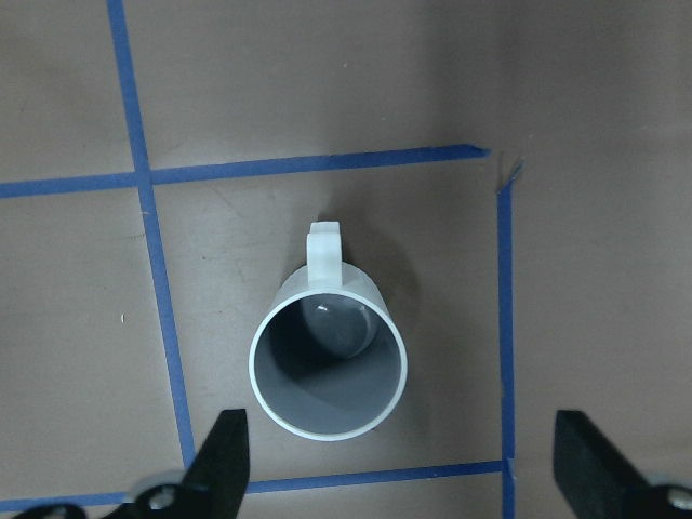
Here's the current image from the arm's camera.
distance camera pixel (268,267)
Reply in plain English.
Answer:
From the lens, pixel (268,267) is about 34.6 centimeters away.
What's the depth to pixel (202,63)? Reply in plain English.
Answer:
The image puts pixel (202,63) at a depth of 31.5 centimeters.
Report the depth value at pixel (351,118). Reply in plain English.
Answer:
In camera coordinates, pixel (351,118) has a depth of 32.6 centimeters.
Estimate how far from the lens pixel (436,357) is. Reply in plain English.
Answer:
The estimated depth of pixel (436,357) from the camera is 36.5 centimeters.
Estimate the camera's range to pixel (117,271). Reply in plain English.
Answer:
The distance between the lens and pixel (117,271) is 34.3 centimeters.
depth from camera for pixel (244,398)
Reply in plain English.
Answer:
Pixel (244,398) sits 36.9 centimeters from the camera.
